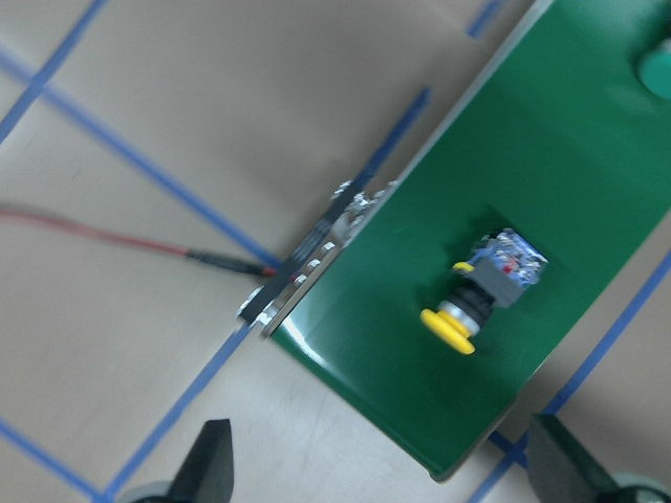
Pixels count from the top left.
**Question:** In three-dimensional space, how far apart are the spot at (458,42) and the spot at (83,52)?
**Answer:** ~31.1 centimetres

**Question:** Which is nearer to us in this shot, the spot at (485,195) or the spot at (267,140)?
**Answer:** the spot at (485,195)

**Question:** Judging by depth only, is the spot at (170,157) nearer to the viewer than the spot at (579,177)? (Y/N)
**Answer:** N

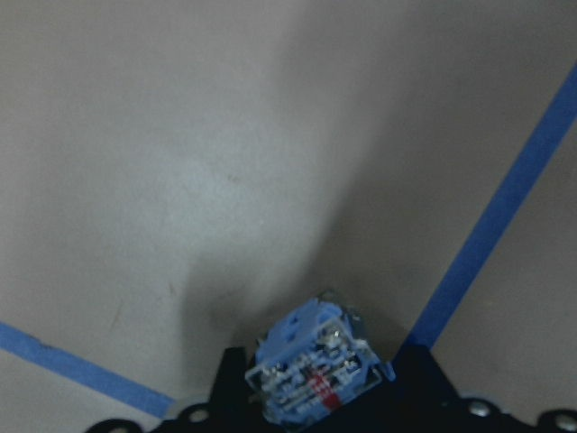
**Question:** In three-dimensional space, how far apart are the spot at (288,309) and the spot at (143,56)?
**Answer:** ~10.1 centimetres

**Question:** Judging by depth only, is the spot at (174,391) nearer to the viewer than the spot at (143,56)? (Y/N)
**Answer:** N

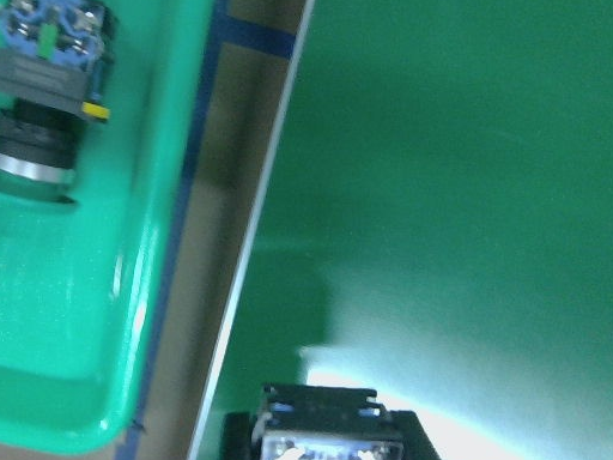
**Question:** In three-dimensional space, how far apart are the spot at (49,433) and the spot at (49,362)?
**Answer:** ~3.1 centimetres

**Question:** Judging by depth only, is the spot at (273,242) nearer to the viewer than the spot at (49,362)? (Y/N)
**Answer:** Y

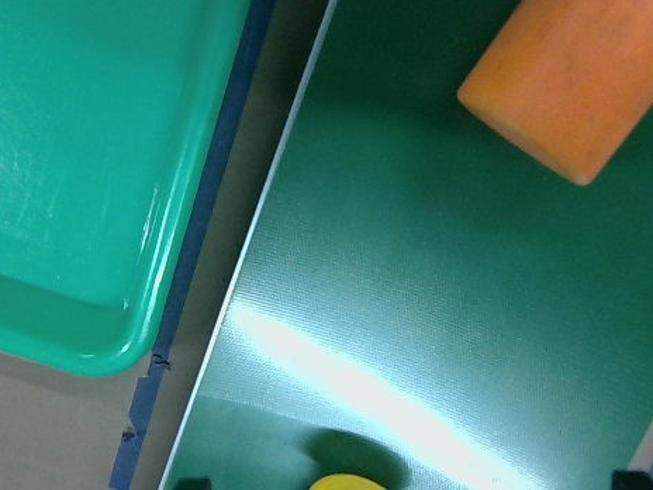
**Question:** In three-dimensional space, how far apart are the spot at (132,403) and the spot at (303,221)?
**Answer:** ~14.8 centimetres

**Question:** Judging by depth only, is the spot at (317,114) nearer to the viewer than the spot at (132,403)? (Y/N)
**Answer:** Y

